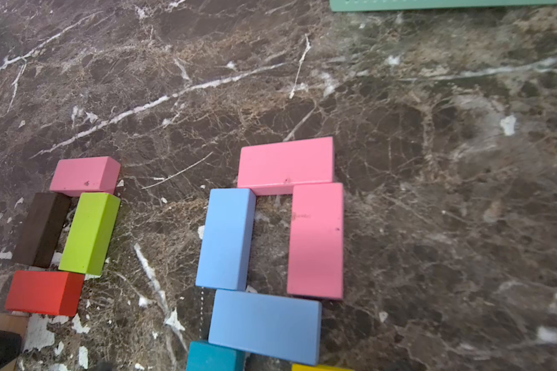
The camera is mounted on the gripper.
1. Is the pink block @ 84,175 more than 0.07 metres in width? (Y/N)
N.
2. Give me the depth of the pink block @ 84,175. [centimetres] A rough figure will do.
24 centimetres.
